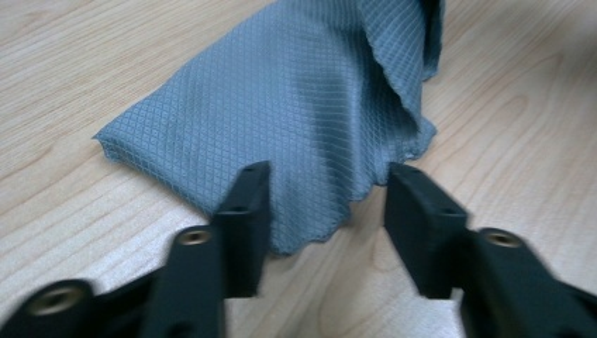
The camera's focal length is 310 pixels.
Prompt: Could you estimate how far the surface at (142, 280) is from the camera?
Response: 63 mm.

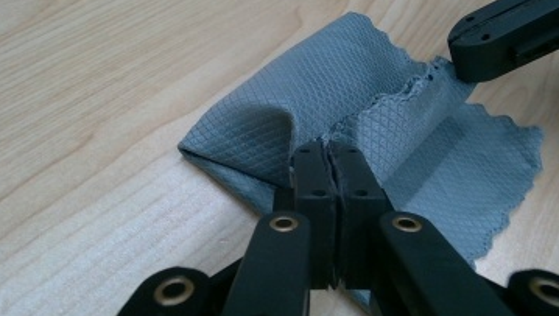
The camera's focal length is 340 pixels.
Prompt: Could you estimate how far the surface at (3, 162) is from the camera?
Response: 137 mm.

